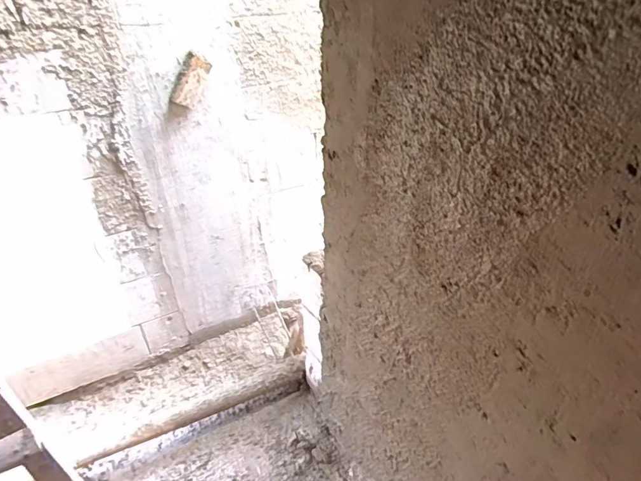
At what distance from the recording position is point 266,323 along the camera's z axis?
1.854m

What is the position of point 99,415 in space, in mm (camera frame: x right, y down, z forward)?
(-791, 631, 1607)

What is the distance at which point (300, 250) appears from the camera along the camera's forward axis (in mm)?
1771

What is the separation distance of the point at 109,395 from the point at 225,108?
3.717 feet

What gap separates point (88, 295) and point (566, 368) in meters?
1.551

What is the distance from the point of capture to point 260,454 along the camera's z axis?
1.464m

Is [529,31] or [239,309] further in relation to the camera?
[239,309]

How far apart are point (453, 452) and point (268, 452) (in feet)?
2.433

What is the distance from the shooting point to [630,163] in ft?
1.528

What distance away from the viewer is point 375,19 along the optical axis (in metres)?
0.703

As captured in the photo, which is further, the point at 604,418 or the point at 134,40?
the point at 134,40

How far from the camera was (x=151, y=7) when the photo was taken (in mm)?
1139

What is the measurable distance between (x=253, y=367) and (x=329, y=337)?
1.869 ft

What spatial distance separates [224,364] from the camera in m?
1.749

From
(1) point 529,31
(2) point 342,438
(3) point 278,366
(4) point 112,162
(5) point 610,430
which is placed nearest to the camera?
(1) point 529,31

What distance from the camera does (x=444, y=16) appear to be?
0.595 metres

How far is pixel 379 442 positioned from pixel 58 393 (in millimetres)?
1158

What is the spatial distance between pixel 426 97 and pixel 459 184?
0.146 metres

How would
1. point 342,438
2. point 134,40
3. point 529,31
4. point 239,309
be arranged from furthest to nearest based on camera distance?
point 239,309
point 342,438
point 134,40
point 529,31

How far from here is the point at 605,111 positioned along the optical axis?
0.467m

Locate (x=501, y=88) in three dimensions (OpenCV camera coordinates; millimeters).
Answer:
(239, -200, 560)

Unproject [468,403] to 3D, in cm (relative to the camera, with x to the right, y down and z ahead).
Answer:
(29.3, 32.0, 84.2)

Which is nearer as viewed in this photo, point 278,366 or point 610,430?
point 610,430
